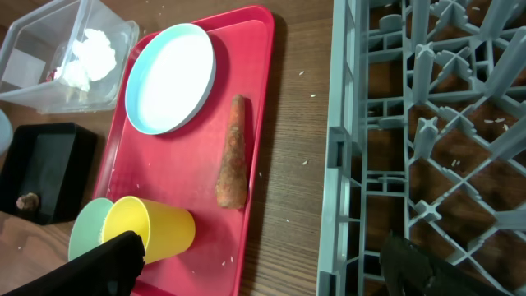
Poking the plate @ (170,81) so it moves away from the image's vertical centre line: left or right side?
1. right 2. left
1.
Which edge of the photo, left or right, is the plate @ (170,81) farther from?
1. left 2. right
2.
